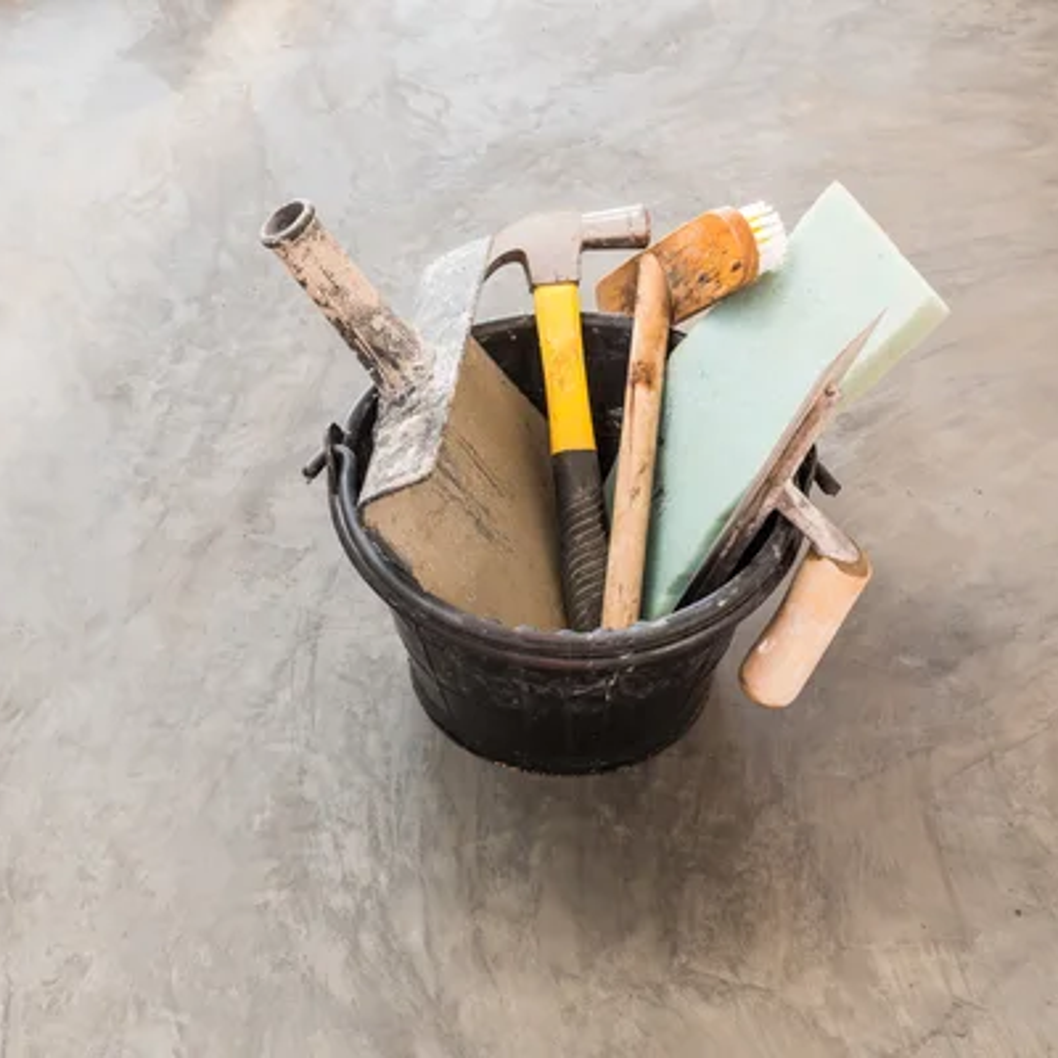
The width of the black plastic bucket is 0.9 ft.
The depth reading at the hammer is 4.5 ft.
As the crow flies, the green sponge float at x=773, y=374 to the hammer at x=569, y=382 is 0.4 ft.
